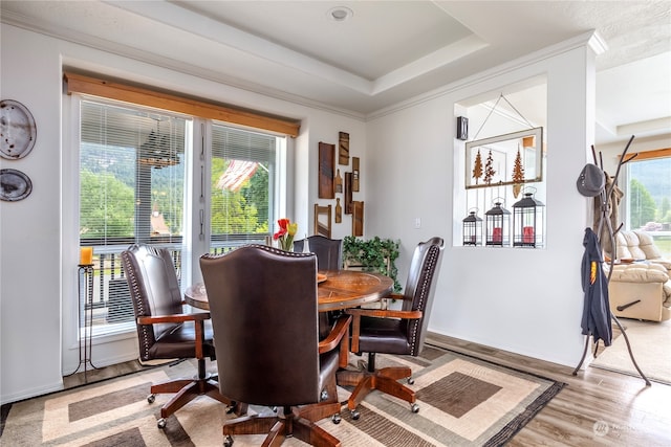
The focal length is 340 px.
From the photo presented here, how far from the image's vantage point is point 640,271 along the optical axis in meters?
3.99

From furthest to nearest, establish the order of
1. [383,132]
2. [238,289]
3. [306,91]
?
[383,132], [306,91], [238,289]

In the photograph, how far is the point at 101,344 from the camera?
110 inches

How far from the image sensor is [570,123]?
2721 mm

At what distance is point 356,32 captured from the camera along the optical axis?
2859 millimetres

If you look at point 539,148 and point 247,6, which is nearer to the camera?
point 247,6

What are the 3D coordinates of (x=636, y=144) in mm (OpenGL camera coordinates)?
(5622, 1467, -6383)

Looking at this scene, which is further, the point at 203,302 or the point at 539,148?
the point at 539,148

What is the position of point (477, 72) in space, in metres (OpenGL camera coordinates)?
(1.35, 1.44, -3.26)

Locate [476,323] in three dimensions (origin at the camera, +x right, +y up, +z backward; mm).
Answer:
(1376, -982, -3340)

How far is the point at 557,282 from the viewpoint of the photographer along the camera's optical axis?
9.21ft

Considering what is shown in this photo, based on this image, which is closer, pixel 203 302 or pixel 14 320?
pixel 203 302

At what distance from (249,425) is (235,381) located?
405 millimetres

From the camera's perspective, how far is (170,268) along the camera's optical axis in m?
2.43

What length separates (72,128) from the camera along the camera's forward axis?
2.71 meters

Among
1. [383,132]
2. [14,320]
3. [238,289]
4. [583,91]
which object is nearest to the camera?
[238,289]

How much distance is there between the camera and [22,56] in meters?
2.30

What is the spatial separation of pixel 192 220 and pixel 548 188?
10.5 ft

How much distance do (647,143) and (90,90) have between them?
8441 mm

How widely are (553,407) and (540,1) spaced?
2589 mm

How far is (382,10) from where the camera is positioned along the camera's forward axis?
257 cm

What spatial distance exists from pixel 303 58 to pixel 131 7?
1411mm

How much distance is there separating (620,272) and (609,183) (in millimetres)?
1700
